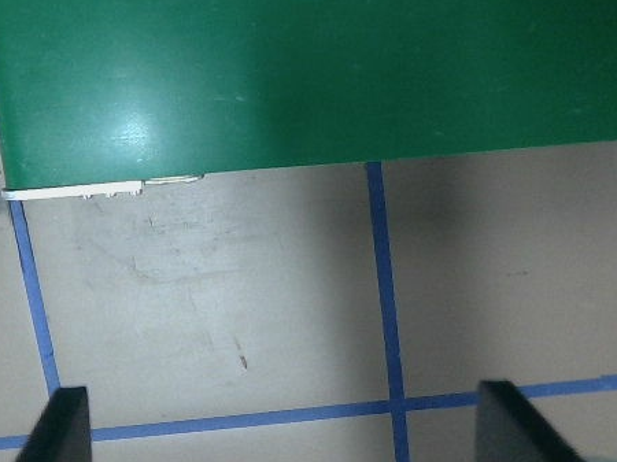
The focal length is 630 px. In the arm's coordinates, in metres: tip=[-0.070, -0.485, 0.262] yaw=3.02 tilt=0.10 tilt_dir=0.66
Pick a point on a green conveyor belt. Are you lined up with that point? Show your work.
Green conveyor belt: at (464, 4)
Spot straight below the gripper: (274, 188)
Offset right in the picture ≈ 0.098 m
Offset up in the picture ≈ 0.113 m
Picture right, in the arm's axes = (cos(yaw), sin(yaw)) = (cos(3.02), sin(3.02)) = (-0.993, 0.121)
Picture up, in the arm's axes = (-sin(yaw), cos(yaw)) = (-0.121, -0.993)
Move = offset right * picture right + offset up * picture up = 0.098 * (-0.993, 0.121) + 0.113 * (-0.121, -0.993) = (-0.111, -0.100) m
New position = tip + move = (-0.070, -0.485) + (-0.111, -0.100) = (-0.181, -0.585) m
Length of the move = sqrt((-0.111)^2 + (-0.100)^2) = 0.149 m
Lined up (within 0.02 m)? 0.149 >= 0.02, so no
